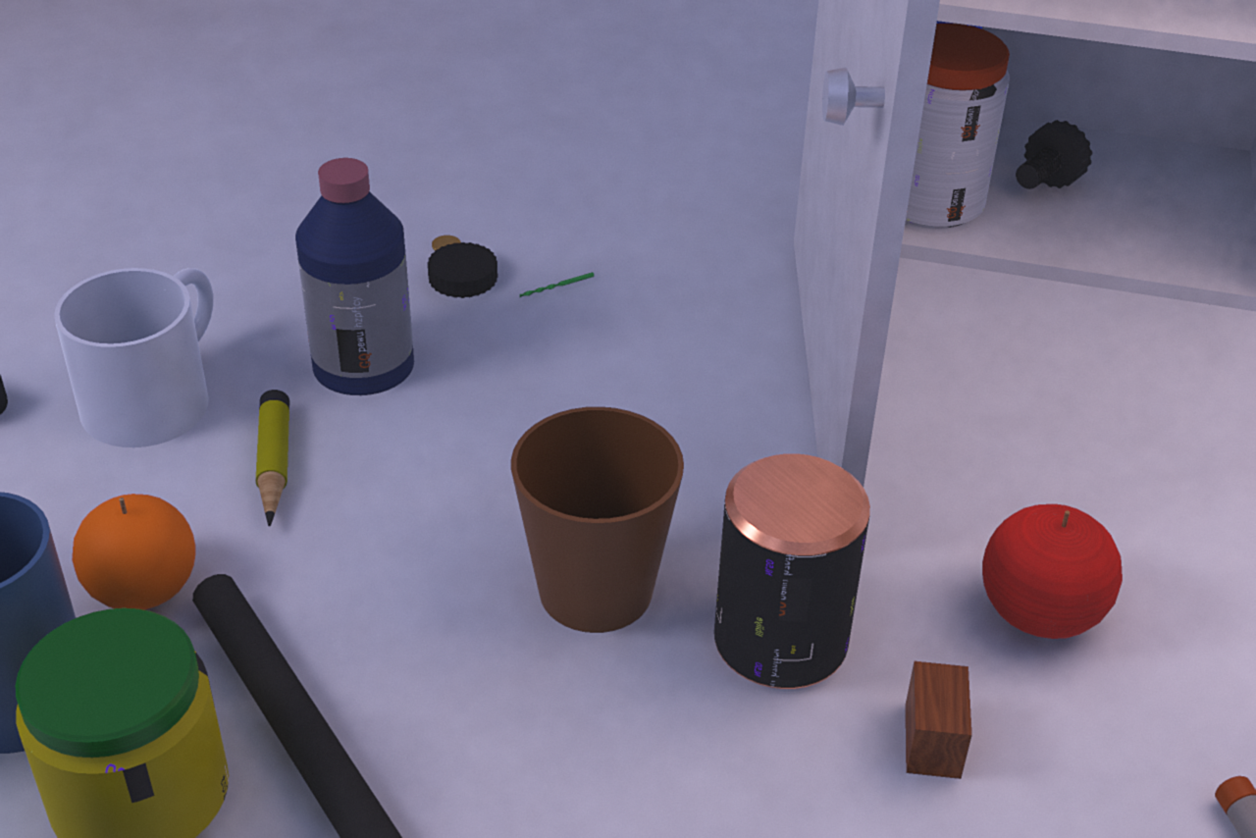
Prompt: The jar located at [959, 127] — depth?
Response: Its depth is about 114 cm.

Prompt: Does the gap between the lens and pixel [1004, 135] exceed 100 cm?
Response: Yes.

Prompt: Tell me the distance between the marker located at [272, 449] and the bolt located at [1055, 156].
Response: It comes to 62 cm.

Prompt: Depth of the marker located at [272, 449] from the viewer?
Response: 99 cm, roughly.

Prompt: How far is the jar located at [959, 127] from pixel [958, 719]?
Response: It's about 48 cm.

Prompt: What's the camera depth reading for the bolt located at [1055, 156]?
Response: Somewhere near 122 cm.

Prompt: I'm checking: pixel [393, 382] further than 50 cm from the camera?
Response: Yes.

